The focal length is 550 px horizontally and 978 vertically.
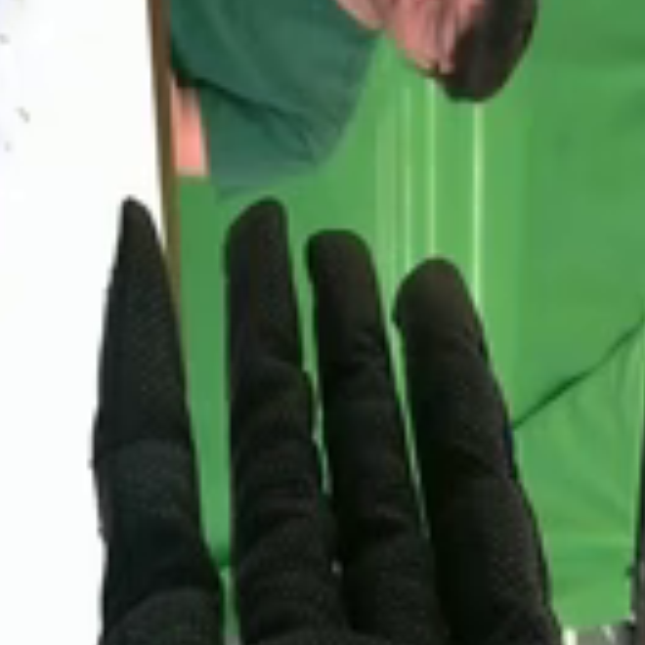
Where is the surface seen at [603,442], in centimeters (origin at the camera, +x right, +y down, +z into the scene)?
(75.0, 17.9, 143.1)

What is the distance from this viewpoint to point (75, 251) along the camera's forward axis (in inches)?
13.20

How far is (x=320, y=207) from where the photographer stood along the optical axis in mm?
1371

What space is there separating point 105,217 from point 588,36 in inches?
52.18

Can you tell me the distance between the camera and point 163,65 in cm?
53.5

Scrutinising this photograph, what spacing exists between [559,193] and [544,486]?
432 millimetres

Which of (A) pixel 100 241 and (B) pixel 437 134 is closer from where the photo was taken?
(A) pixel 100 241

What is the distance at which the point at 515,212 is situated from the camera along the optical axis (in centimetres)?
138.9

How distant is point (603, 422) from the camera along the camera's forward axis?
1.428 meters

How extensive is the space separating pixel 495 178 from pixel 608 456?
1.722 feet

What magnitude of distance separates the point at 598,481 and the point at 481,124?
0.625 m

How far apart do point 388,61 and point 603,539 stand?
0.920m

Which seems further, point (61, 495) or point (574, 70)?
point (574, 70)

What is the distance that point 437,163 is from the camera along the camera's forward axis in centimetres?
136.4

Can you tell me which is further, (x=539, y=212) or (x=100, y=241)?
(x=539, y=212)

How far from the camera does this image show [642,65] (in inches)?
54.47

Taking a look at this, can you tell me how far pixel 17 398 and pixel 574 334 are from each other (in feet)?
4.585

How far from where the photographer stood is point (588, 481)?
4.718 feet

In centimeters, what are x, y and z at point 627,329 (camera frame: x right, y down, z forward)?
(80.2, 1.1, 141.5)

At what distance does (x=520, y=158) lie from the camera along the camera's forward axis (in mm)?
1382

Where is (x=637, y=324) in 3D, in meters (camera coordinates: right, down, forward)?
(0.826, 0.003, 1.411)
